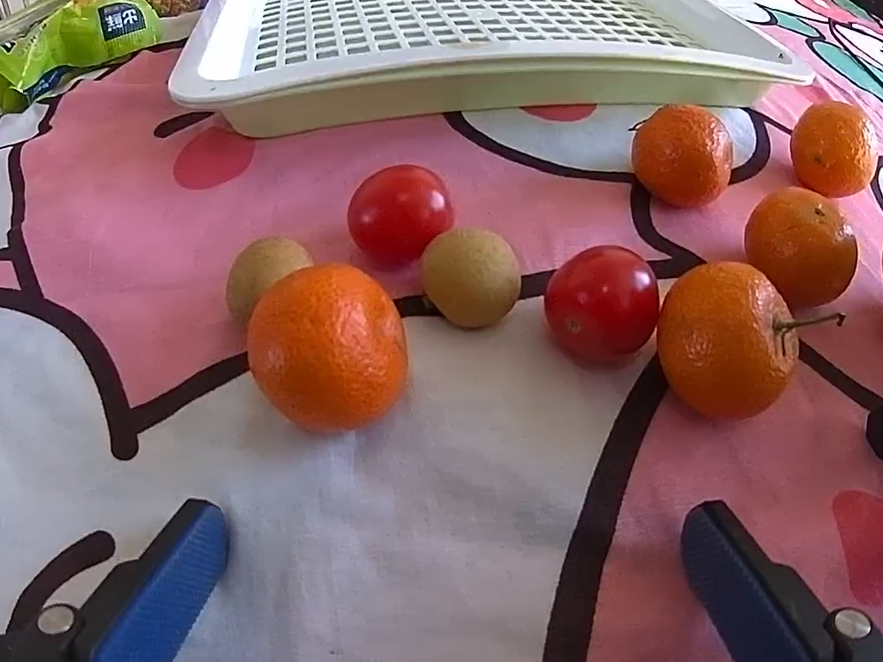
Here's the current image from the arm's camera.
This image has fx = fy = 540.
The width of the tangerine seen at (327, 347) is 3.4 cm.
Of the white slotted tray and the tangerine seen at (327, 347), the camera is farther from the white slotted tray.
